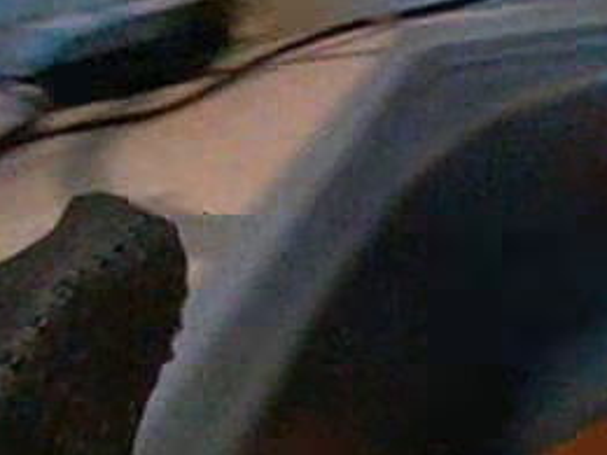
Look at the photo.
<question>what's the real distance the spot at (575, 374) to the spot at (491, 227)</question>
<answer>about 0.094 metres</answer>
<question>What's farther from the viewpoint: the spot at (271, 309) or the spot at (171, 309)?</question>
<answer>the spot at (271, 309)</answer>
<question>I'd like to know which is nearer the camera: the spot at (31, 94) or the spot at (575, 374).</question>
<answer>the spot at (575, 374)</answer>
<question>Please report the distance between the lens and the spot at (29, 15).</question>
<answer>about 0.691 metres</answer>
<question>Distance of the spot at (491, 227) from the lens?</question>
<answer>about 0.432 metres</answer>
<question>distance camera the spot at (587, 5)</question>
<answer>about 0.466 metres</answer>
